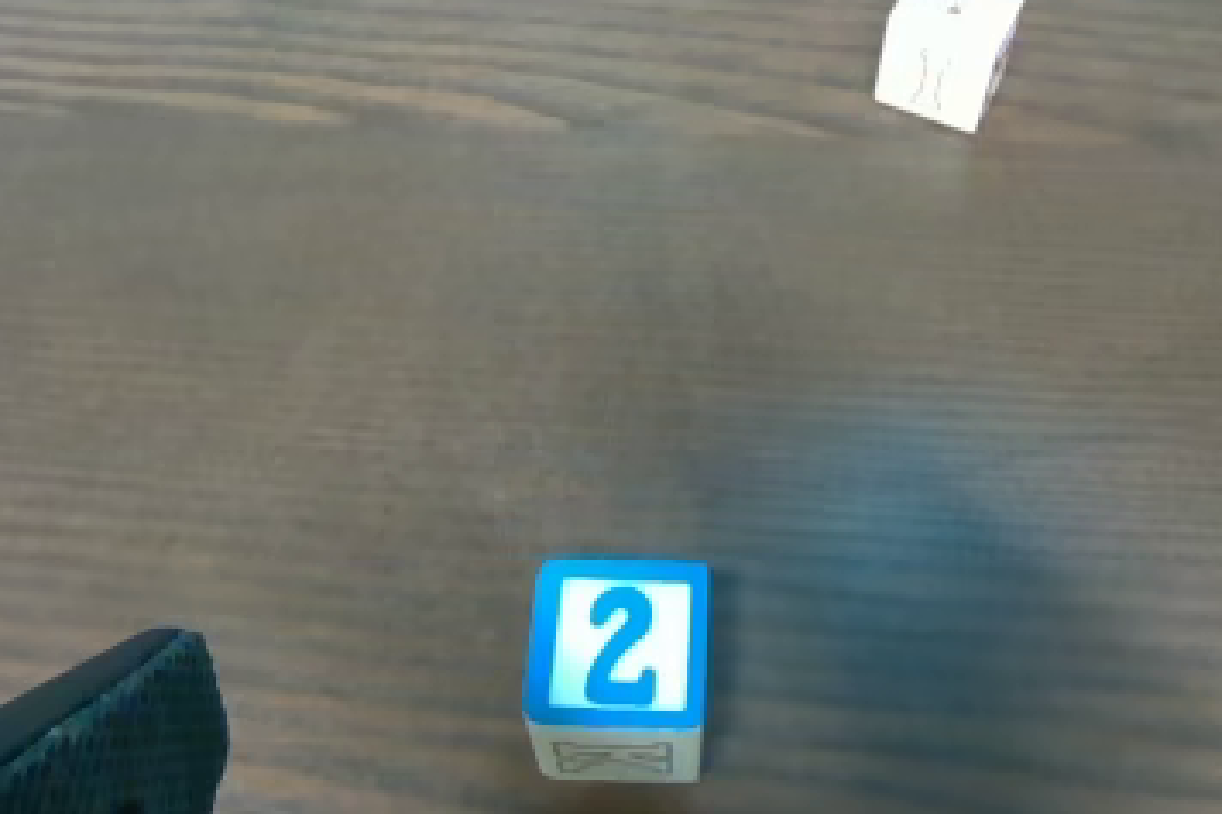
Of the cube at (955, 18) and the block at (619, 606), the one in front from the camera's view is the block.
